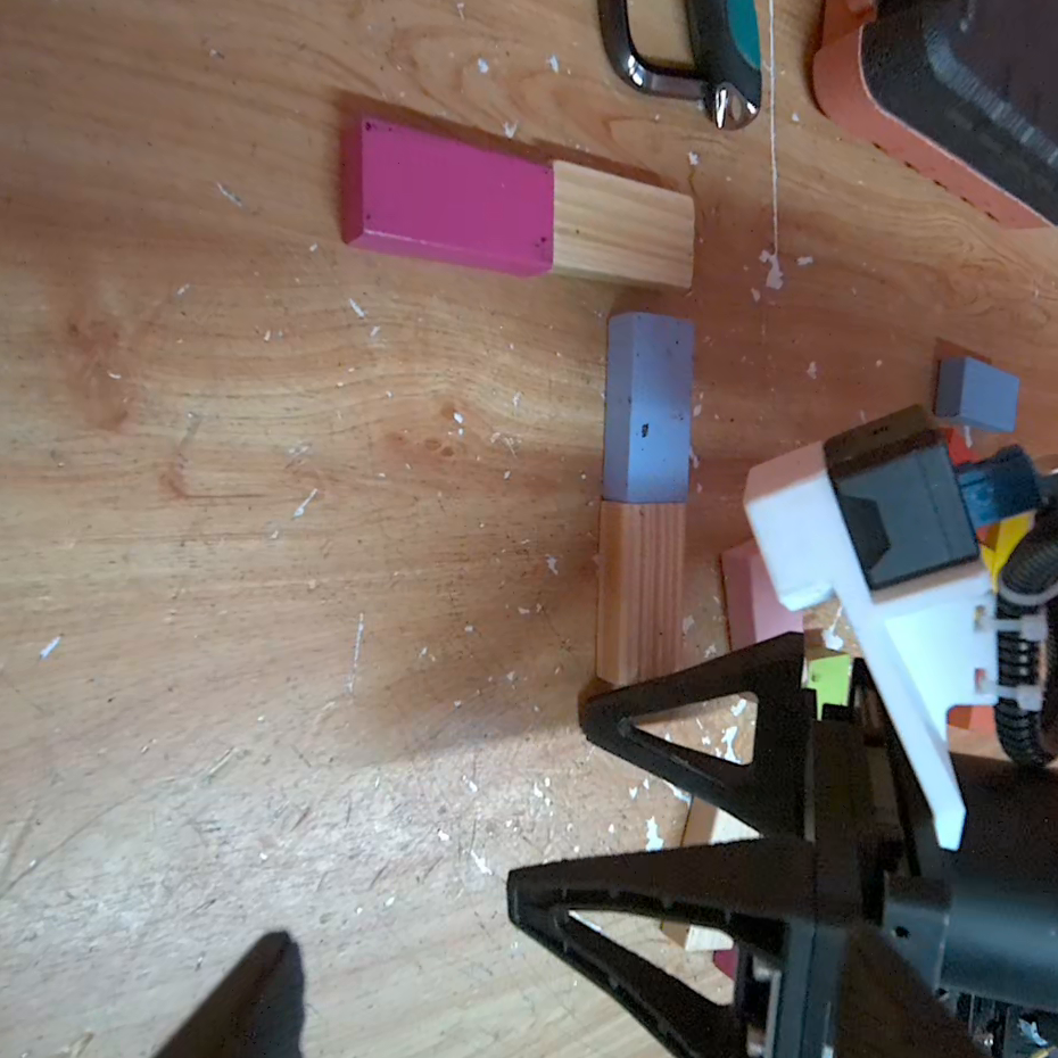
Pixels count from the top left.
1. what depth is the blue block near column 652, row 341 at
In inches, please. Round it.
10
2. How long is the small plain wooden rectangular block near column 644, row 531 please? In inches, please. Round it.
2
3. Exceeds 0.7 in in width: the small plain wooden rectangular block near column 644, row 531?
yes
